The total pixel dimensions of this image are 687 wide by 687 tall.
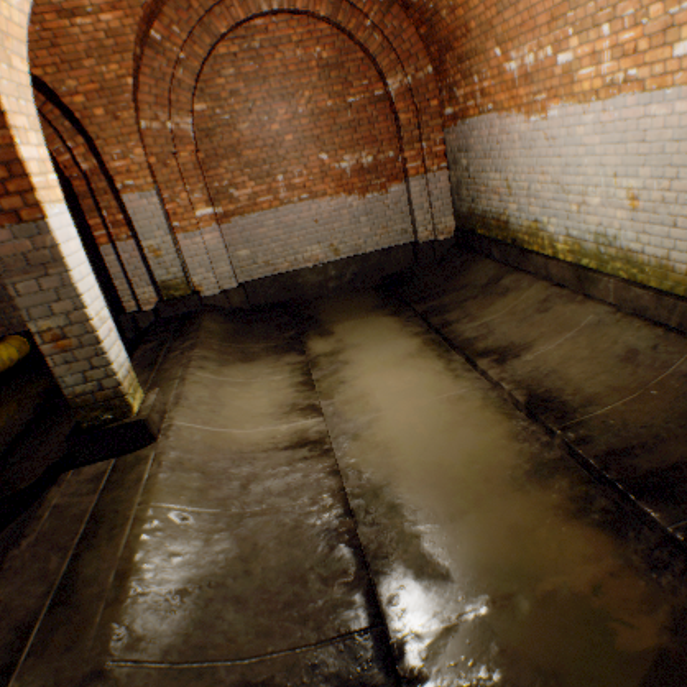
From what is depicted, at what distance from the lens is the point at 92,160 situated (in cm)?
814

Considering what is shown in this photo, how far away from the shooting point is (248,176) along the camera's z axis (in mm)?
8919

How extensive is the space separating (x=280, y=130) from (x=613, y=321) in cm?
618

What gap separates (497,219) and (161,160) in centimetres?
496

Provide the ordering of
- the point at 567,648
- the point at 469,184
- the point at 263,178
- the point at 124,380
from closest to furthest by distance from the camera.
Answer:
the point at 567,648, the point at 124,380, the point at 469,184, the point at 263,178

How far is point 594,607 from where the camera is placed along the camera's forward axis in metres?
2.49

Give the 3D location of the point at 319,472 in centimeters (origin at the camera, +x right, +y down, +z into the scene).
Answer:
(-17, 102, 405)

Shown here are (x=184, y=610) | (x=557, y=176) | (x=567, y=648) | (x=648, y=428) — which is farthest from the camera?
(x=557, y=176)

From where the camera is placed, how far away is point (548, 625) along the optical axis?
247 cm

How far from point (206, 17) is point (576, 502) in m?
7.97

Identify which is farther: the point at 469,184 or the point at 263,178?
the point at 263,178

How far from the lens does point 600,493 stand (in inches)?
128

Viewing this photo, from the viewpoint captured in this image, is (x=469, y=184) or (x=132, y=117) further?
(x=469, y=184)

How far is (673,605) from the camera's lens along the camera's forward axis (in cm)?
239

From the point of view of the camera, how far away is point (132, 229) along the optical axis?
335 inches

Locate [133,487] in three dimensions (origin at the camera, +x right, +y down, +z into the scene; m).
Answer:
(-1.47, 1.04, 3.81)

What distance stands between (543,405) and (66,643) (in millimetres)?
3560

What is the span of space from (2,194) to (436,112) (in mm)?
6638

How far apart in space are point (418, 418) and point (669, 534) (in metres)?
2.39

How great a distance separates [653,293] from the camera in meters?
4.41

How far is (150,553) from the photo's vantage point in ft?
10.2

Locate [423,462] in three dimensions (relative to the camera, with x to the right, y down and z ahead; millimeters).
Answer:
(646, 958, 4075)

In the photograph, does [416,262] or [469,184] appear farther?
[416,262]
